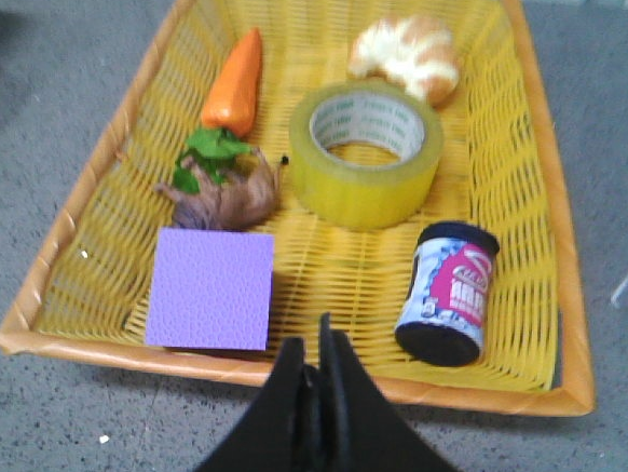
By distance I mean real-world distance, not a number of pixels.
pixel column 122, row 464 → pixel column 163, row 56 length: 289 millimetres
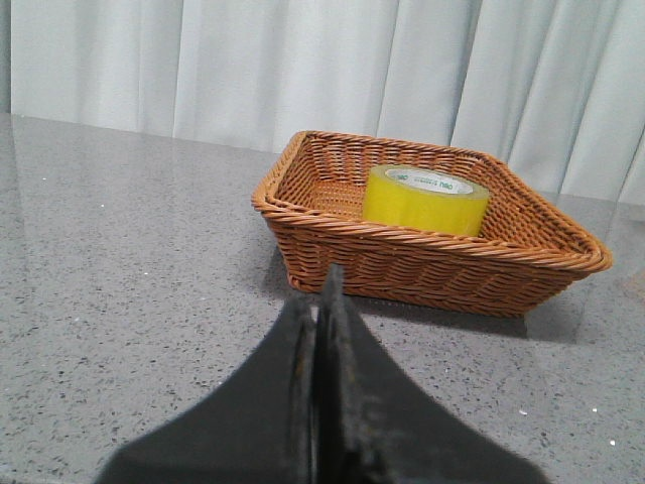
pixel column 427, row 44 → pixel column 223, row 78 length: 307 millimetres
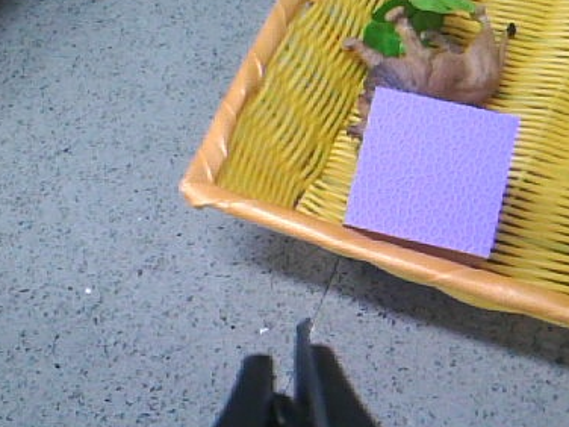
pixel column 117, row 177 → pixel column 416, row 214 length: 175 millimetres
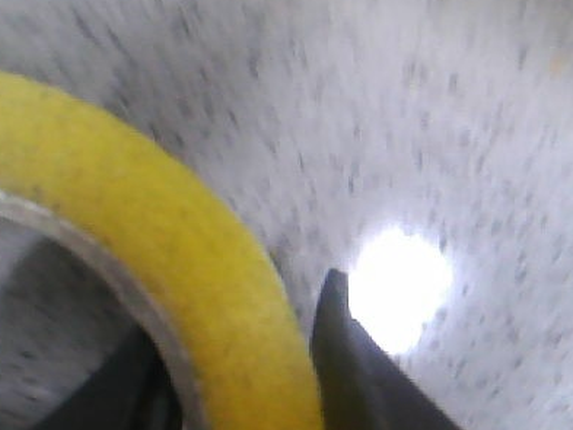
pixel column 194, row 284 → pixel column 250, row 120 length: 75 millimetres
